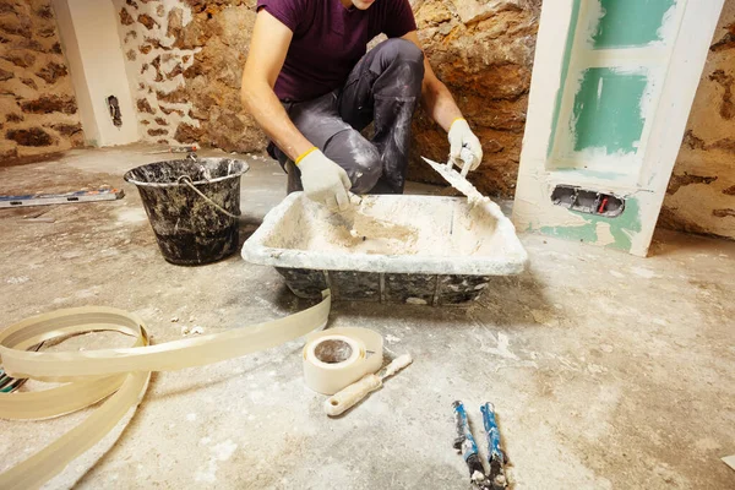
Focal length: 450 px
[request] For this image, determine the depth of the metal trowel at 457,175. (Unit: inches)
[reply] Maybe 45.6 inches.
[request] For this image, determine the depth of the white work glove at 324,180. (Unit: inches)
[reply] Maybe 42.2 inches.
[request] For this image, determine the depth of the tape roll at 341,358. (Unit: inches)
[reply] Maybe 34.1 inches.
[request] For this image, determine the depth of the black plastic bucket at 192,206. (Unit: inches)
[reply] Maybe 46.5 inches.
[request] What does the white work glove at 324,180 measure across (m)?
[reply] That'd be about 0.106 meters.
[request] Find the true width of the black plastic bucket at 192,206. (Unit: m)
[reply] Maybe 0.301 meters.
